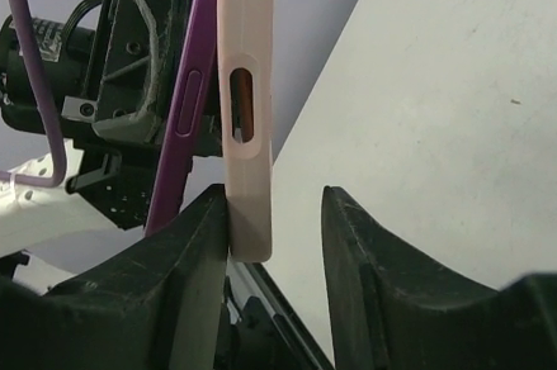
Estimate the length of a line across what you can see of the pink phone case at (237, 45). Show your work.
Physical span ≈ 1.2 cm
Opposite edges: (218, 44), (271, 47)
Span in pixels = √((271 − 218)² + (47 − 44)²) = 53 px
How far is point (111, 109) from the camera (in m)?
0.207
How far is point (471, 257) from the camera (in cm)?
46.8
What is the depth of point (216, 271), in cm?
11.6
